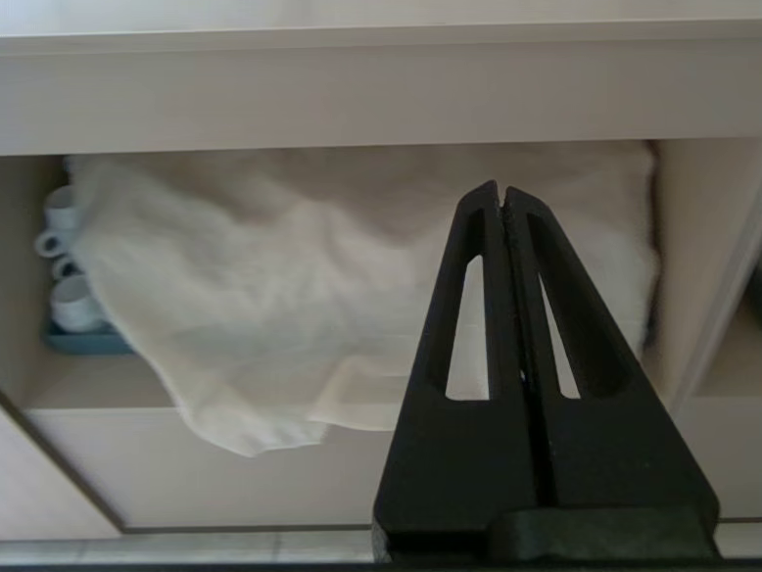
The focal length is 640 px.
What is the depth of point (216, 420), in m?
0.779
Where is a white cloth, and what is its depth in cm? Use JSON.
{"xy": [256, 252], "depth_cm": 74.8}
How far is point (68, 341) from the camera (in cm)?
82.6
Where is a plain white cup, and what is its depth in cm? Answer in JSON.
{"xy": [77, 312], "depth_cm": 81.0}
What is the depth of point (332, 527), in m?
1.036
